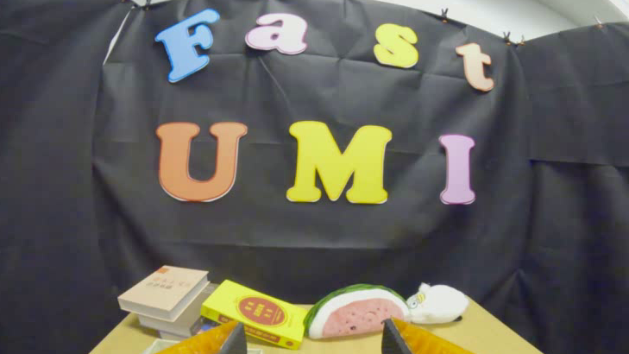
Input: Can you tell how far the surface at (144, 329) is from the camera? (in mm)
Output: 531
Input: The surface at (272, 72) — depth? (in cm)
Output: 94.7
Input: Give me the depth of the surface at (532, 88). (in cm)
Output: 97.9
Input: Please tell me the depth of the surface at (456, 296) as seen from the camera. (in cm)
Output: 65.5
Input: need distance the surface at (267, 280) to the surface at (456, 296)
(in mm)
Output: 622
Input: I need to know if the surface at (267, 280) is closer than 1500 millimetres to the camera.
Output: yes
